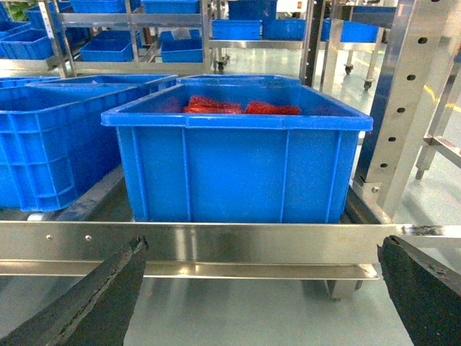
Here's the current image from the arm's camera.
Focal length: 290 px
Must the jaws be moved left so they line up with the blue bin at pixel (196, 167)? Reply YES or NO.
YES
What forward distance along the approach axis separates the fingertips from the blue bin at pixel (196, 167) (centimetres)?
Close to 27.1 cm.
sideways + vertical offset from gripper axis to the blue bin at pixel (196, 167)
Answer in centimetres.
You'd move 6.6 cm to the left and 11.4 cm down.
